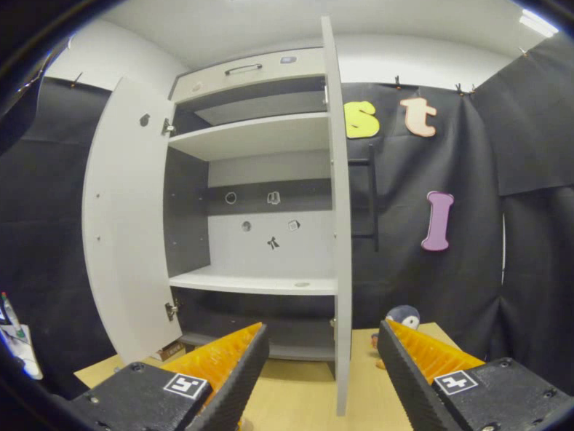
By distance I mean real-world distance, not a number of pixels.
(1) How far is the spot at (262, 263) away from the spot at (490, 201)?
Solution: 110.0 cm.
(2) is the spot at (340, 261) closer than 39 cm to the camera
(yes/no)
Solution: Yes.
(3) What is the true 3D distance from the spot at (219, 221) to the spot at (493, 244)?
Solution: 125.5 cm.
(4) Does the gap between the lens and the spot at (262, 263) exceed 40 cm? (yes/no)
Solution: Yes.
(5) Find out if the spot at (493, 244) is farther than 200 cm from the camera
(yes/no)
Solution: No.
